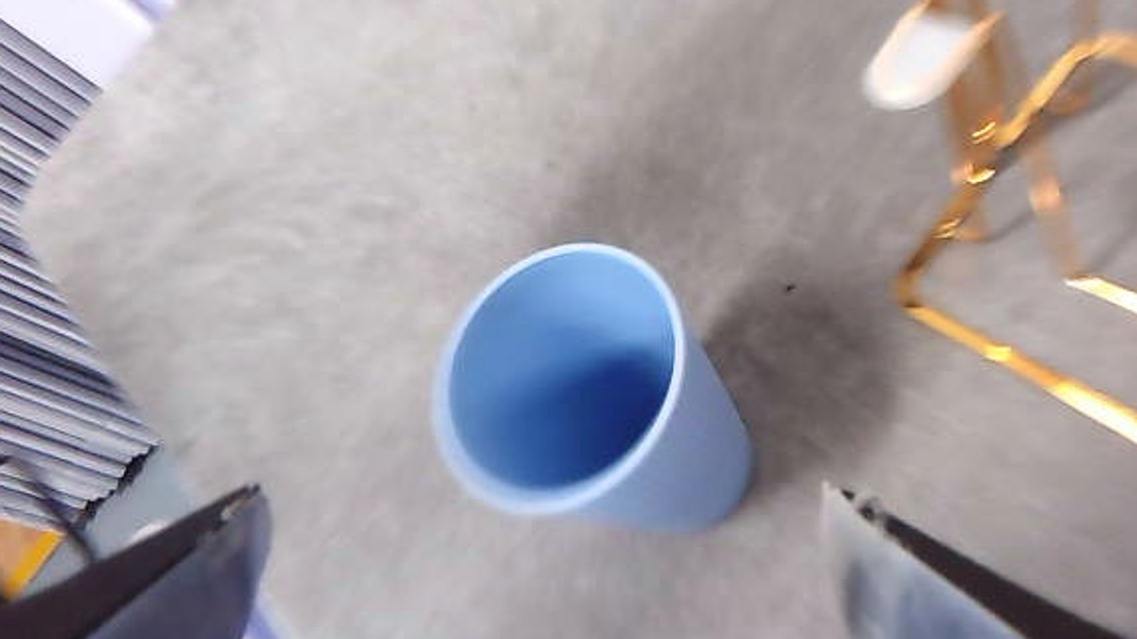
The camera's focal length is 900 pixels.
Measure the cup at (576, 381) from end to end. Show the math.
Real span ≈ 9.3 cm
Edges: (441, 367), (729, 397)
Apparent span = sqrt((729 - 441)^2 + (397 - 367)^2) = 290 px
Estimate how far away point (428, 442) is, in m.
0.411
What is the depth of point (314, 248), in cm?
49.8
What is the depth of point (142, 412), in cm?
51.3
